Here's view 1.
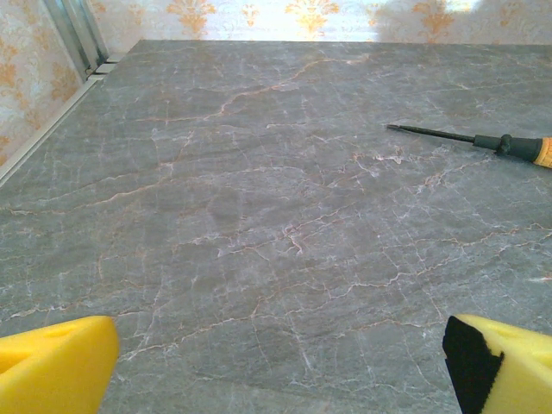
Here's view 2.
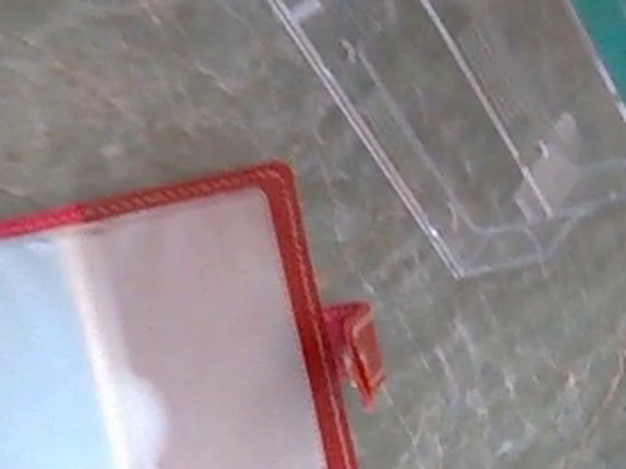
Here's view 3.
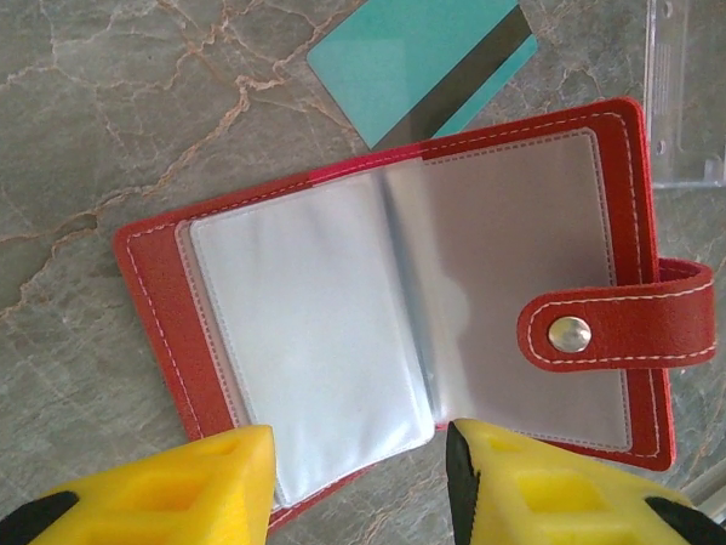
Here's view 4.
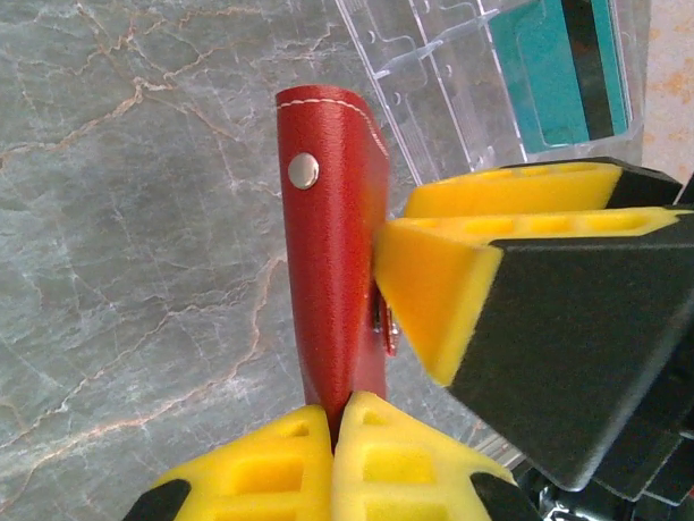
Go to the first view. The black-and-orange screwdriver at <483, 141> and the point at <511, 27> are 218 millimetres apart.
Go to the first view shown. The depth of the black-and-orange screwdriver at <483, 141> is 254 millimetres.
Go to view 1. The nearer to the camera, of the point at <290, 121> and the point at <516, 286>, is the point at <516, 286>.
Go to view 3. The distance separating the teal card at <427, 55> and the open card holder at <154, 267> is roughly 113 millimetres.
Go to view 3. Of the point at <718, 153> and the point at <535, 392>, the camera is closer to the point at <535, 392>.
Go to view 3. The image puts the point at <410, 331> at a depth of 159 millimetres.
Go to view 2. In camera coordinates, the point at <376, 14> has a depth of 280 millimetres.
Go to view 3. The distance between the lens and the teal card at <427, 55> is 162 millimetres.
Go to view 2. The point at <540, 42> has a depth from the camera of 335 millimetres.
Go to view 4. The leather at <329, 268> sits 86 millimetres from the camera.
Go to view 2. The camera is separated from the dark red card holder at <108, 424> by 195 millimetres.
